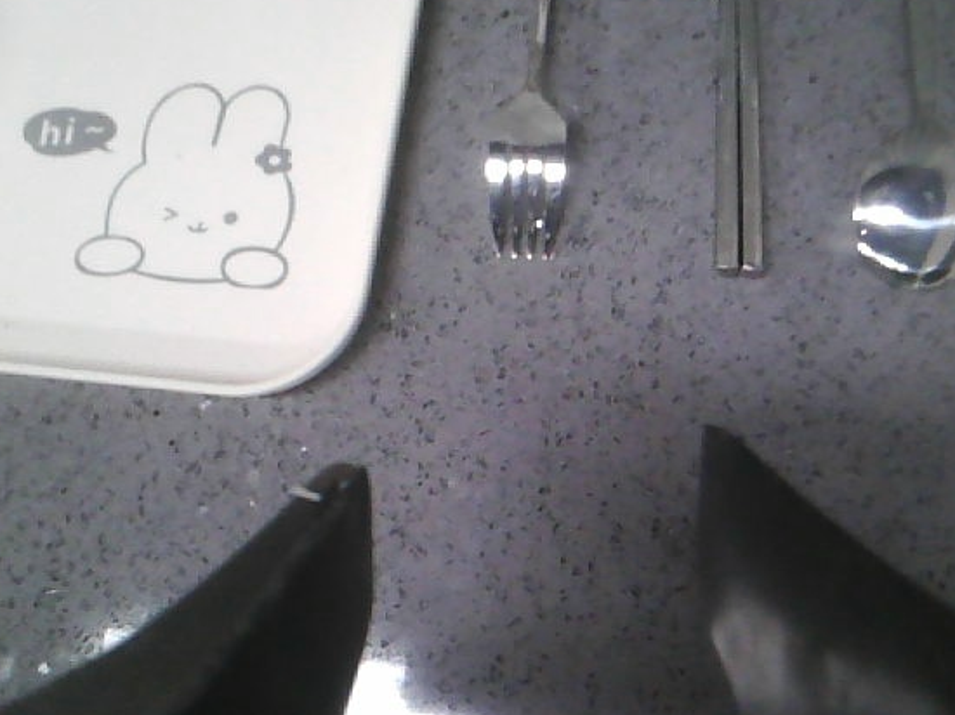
If the spoon near (922, 198) is dragged toward the fork near (525, 163), which side of the spoon near (922, 198) trails, left or right?
Right
Measuring how far the fork near (525, 163) is from the spoon near (922, 198), with the tape's end hooked on the fork near (525, 163), which way does the tape run across the photo: left or right?
Right
